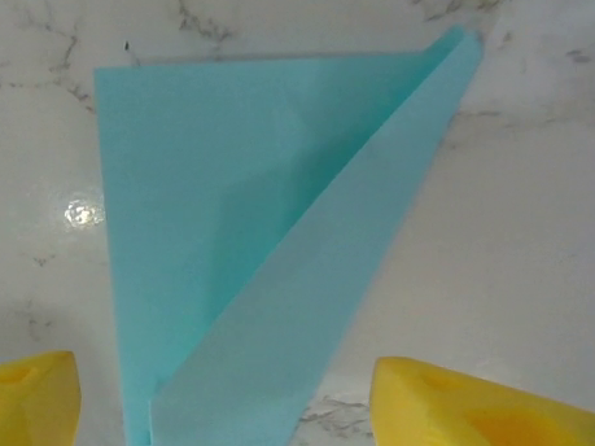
the teal paper near (263, 180) horizontal offset from tool tip: 0.3 inches to the right.
the teal paper near (263, 180) forward distance from tips along the gripper's axis: 1.9 inches.
